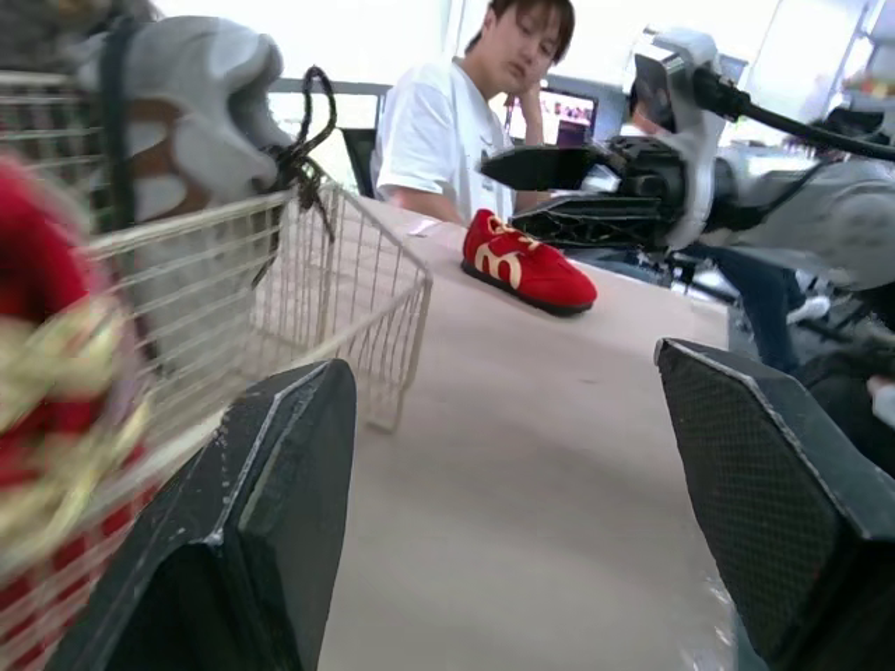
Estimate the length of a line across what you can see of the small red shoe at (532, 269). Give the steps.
True span ≈ 15.6 cm
Edge pixels: (465, 236), (594, 301)
Span in pixels = √((594 − 465)² + (301 − 236)²) = 144 px
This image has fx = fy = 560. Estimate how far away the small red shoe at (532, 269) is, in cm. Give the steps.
Depth = focal length × true span ÷ span in pixels = 560 × 15.6 ÷ 144 = 60.7 cm
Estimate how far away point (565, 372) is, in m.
0.460
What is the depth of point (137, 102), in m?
0.232
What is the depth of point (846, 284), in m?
0.367
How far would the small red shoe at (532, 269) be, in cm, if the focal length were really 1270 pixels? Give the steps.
Depth = focal length × true span ÷ span in pixels = 1270 × 15.6 ÷ 144 = 137.6 cm
